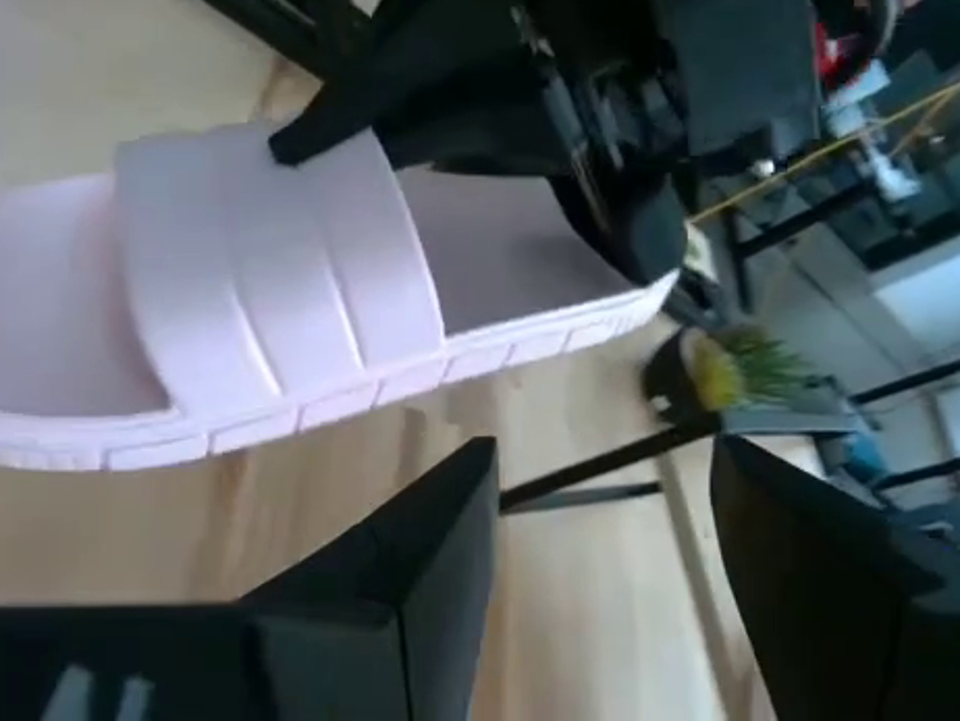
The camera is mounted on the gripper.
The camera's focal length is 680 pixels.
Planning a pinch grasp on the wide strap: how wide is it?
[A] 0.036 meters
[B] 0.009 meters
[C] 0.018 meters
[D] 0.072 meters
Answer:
[D]
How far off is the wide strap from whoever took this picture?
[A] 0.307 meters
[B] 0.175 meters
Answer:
[B]
